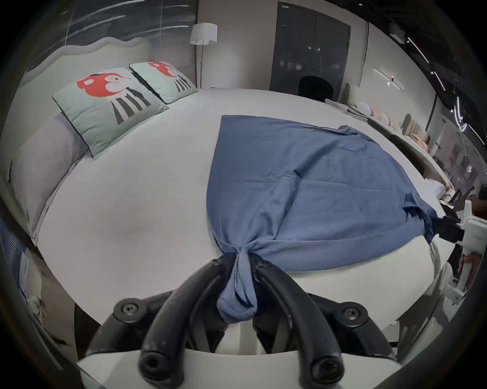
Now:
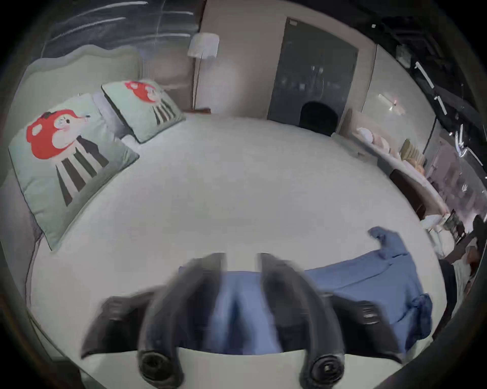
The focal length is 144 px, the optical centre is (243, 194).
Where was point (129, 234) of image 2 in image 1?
[174, 128]
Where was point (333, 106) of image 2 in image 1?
[330, 80]
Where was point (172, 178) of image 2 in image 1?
[200, 110]
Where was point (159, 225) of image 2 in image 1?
[196, 122]
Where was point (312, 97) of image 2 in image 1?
[309, 72]
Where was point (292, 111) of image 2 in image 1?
[291, 86]
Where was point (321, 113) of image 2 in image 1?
[318, 86]
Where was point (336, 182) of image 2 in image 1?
[321, 117]
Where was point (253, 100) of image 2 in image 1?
[254, 80]
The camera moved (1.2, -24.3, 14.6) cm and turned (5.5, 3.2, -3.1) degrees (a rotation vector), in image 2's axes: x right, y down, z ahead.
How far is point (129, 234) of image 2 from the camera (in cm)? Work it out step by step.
Same point in image 1: (174, 128)
Lens distortion: too large to triangulate
Depth ≈ 21.4 cm
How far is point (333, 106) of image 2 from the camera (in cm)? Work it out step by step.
Same point in image 1: (330, 80)
Lens distortion: too large to triangulate
Depth ≈ 205.3 cm
